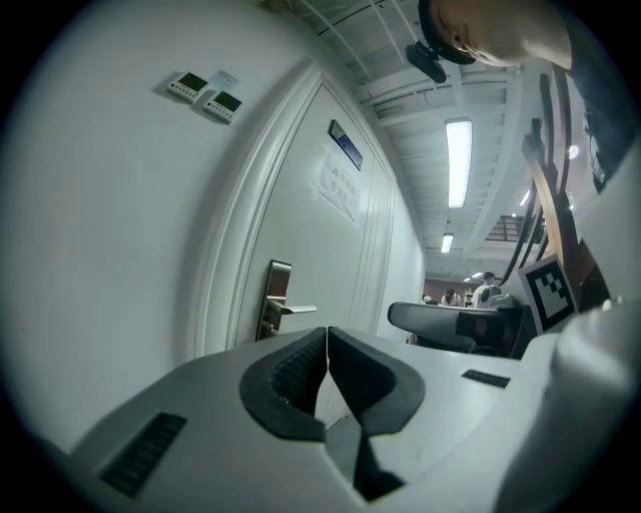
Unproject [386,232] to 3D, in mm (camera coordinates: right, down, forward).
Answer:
(469, -170, 1076)

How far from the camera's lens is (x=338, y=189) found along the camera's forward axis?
619 mm

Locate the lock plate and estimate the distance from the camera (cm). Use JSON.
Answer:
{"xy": [271, 302], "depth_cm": 40.1}

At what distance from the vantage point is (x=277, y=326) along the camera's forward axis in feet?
1.372

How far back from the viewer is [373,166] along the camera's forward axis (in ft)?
2.908

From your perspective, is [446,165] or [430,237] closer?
[446,165]

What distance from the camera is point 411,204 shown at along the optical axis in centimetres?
191.7

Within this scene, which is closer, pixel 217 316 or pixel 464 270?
pixel 217 316

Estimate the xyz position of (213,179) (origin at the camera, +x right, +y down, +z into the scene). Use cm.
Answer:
(-24.4, -16.9, 27.3)

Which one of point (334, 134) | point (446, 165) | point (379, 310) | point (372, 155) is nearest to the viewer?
point (334, 134)

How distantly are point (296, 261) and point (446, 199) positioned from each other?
96.83 inches

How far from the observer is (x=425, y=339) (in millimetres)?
111

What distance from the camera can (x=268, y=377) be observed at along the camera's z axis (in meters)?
0.051

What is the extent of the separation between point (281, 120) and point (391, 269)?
124.1 cm

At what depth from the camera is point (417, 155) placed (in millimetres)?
1295

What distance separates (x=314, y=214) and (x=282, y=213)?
0.134 meters

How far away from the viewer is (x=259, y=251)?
1.258 ft

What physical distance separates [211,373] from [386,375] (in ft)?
0.254
